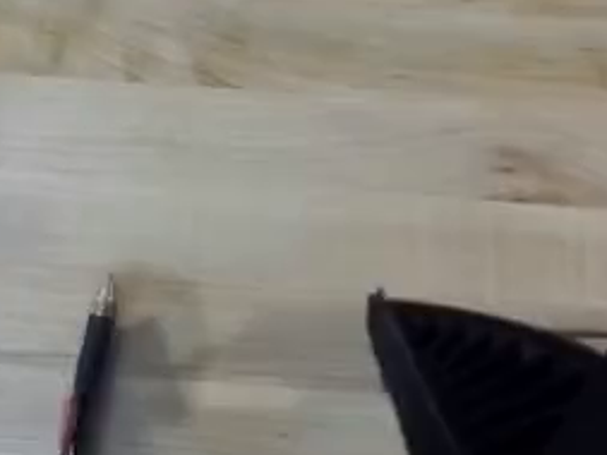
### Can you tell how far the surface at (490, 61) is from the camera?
Looks like 42.9 centimetres.

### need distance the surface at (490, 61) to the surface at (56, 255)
Roughly 22.1 centimetres in a straight line.

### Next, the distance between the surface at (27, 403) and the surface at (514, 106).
It's about 26.1 centimetres.

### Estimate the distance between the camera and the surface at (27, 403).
Depth: 37.7 centimetres.

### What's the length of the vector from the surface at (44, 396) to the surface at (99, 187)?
Just about 9.8 centimetres.

